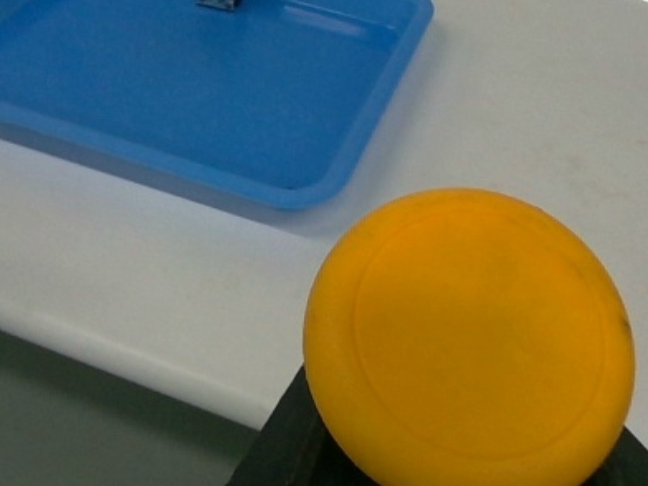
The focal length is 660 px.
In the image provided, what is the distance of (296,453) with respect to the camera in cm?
7.1

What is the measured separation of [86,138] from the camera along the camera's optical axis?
0.387 m

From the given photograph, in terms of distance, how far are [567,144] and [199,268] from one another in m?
0.266

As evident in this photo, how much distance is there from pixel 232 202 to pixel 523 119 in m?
0.219

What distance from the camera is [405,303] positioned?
0.234 feet

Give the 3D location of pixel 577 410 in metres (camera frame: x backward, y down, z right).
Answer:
(-0.067, 0.017, 0.026)

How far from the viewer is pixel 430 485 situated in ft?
0.214

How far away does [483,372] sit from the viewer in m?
0.068

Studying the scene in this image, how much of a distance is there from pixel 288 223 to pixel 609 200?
0.209 metres

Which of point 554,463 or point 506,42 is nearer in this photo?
point 554,463

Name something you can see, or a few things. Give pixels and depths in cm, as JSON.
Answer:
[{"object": "yellow cap", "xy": [468, 346], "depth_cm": 6.9}]

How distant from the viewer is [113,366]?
0.341 meters

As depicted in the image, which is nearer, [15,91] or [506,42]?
[15,91]

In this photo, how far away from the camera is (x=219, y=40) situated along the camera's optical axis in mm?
504

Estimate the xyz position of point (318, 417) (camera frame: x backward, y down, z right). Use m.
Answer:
(-0.075, 0.019, -0.001)

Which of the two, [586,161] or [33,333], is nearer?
[33,333]

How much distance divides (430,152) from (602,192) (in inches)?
4.58

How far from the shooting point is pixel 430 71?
49.5 cm
